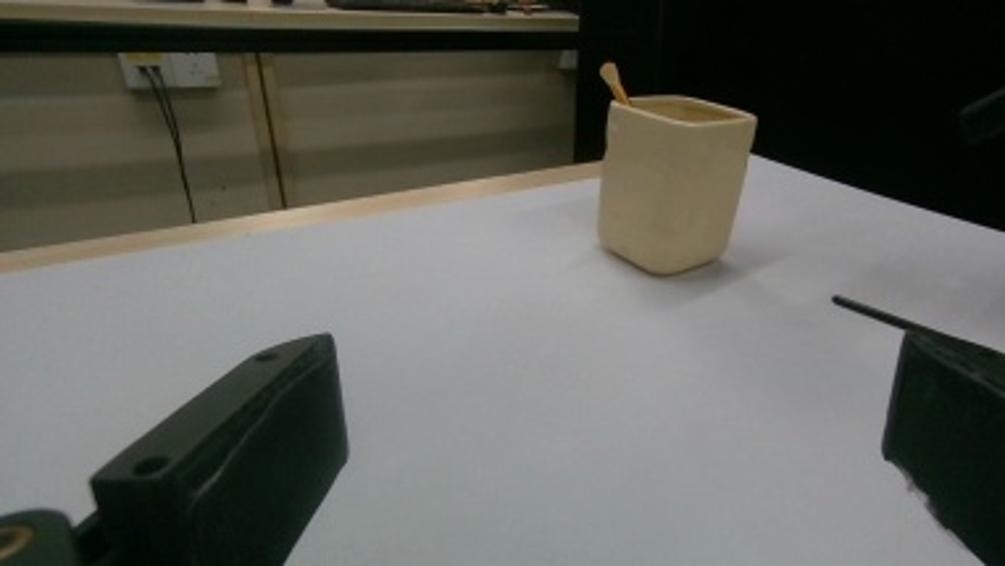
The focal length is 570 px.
Question: Jaw opening for the cup? Report lengths in cm.
Answer: The cup: about 9.7 centimetres.

Question: Need depth of the cup from the camera. Report lengths in cm.
Answer: About 36.1 centimetres from the camera.

